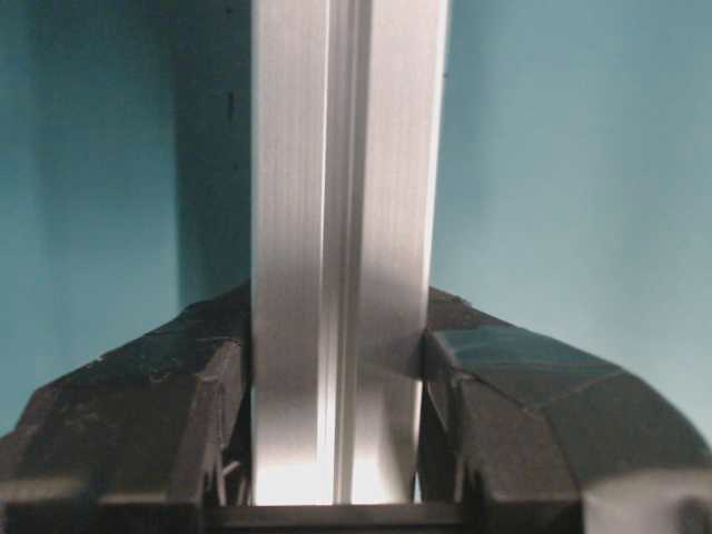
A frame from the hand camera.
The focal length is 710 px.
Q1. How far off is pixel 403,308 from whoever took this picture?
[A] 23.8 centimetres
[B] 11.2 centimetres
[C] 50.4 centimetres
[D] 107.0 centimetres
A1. B

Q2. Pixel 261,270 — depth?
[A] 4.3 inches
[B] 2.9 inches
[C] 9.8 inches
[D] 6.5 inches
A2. A

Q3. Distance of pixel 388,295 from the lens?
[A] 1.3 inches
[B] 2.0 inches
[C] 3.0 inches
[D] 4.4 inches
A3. D

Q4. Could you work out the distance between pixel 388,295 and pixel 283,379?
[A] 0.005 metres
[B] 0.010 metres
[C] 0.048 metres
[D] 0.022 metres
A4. D

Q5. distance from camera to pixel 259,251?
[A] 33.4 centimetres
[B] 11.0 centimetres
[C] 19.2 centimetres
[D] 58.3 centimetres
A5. B

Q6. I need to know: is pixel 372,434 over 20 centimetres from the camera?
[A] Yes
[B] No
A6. B

